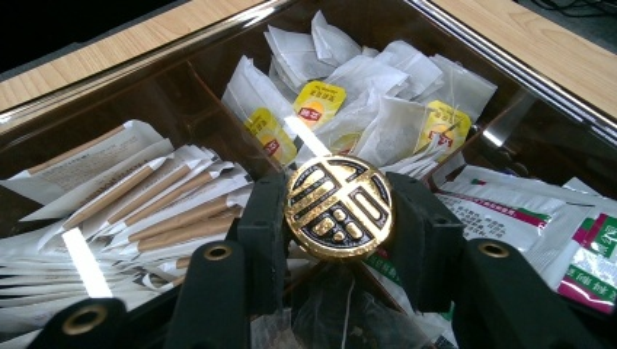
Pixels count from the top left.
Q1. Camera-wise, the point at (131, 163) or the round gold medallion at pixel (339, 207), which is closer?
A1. the round gold medallion at pixel (339, 207)

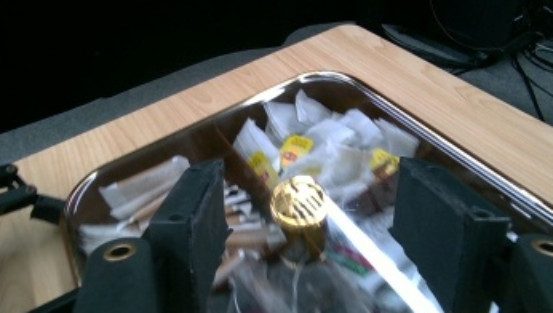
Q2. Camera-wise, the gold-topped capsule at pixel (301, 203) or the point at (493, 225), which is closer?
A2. the point at (493, 225)

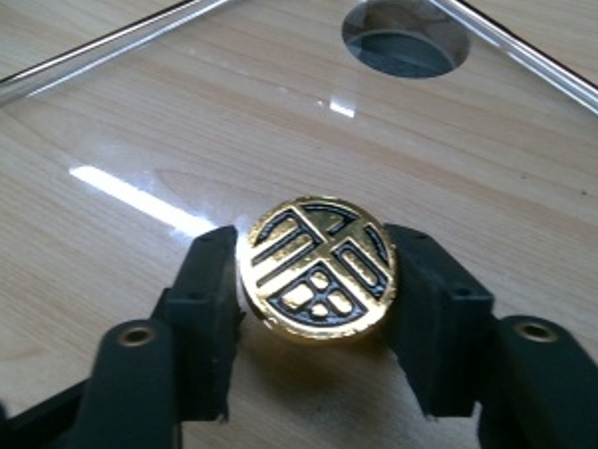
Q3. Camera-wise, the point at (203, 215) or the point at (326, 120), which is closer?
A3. the point at (203, 215)

